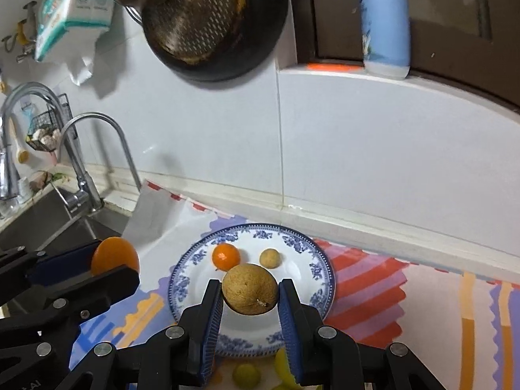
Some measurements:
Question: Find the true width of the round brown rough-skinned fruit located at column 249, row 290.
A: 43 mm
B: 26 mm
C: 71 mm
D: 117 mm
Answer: B

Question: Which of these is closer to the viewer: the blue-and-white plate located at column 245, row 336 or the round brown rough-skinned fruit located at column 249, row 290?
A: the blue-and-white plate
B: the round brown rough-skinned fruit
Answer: B

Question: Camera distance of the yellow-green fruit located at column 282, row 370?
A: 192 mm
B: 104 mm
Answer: A

